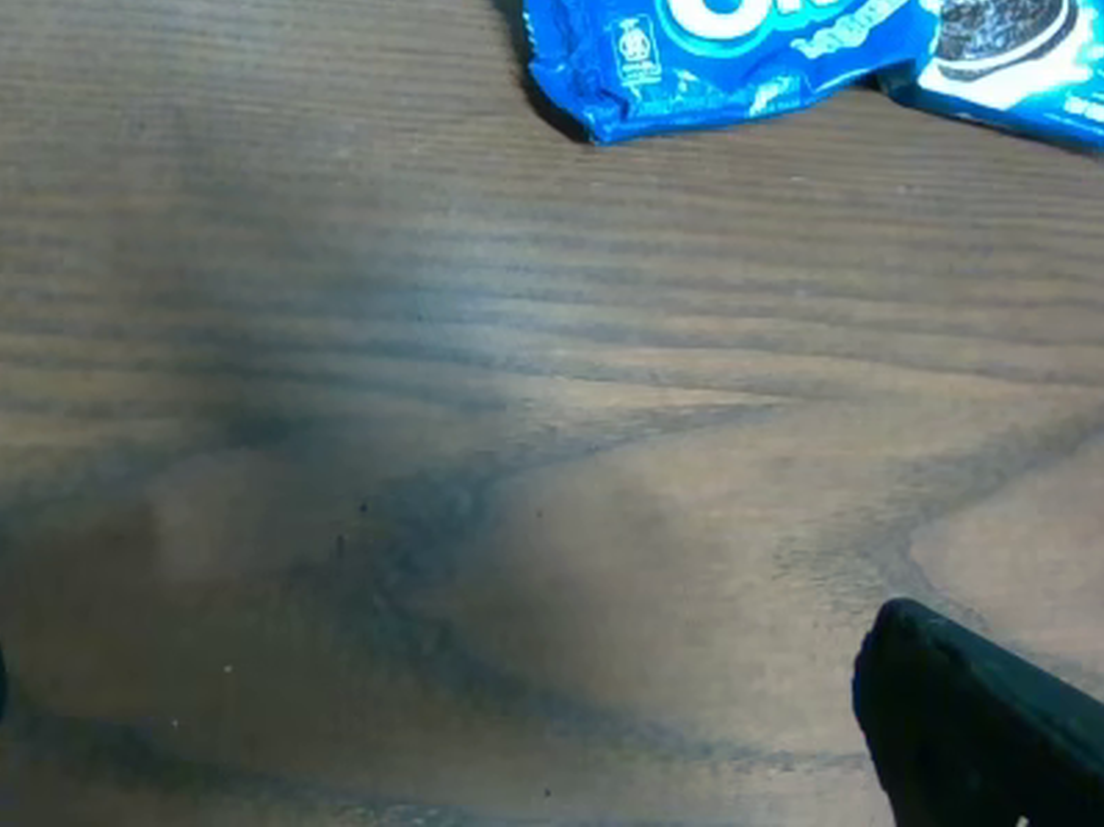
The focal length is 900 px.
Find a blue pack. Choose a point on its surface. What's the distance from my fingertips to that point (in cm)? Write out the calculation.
Where the fingertips would meet: pixel (415, 649), depth ≈ 9.5 cm
Blue pack: pixel (698, 34), depth ≈ 21.6 cm
Ahead = object depth - fingertip depth = 21.6 - 9.5 = 12.1 cm
Right of the fingertips ≈ 6.7 cm
Down from the fingertips ≈ -10.5 cm
Straight-line distance = √(ahead² + right² + down²) = √(12.1² + 6.7² + (-10.5)²) = 17.4 cm
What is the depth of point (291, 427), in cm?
18.3
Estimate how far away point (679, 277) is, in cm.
21.5
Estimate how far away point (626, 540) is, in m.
0.18
